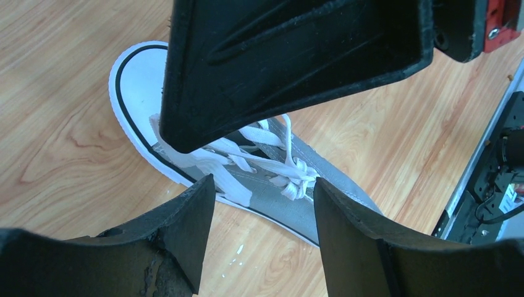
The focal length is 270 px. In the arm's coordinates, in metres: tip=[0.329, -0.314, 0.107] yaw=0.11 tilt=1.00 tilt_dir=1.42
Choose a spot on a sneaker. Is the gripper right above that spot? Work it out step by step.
Sneaker: pixel (264, 166)
Going straight down, the gripper lands at: (235, 177)
Gap right in the image ≈ 0.015 m
Gap up in the image ≈ 0.008 m
Image right, in the arm's axes = (cos(yaw), sin(yaw)) = (cos(0.11), sin(0.11)) = (0.994, 0.110)
Image up, in the arm's axes = (-sin(yaw), cos(yaw)) = (-0.110, 0.994)
Move = gap right × image right + gap up × image up = 0.015 × (0.994, 0.110) + 0.008 × (-0.110, 0.994) = (0.014, 0.010) m
Target = tip + move = (0.329, -0.314) + (0.014, 0.010) = (0.343, -0.304) m
Length of the move = √(0.014² + 0.010²) = 0.017 m
Lined up (within 0.02 m)? 0.017 < 0.02, so yes
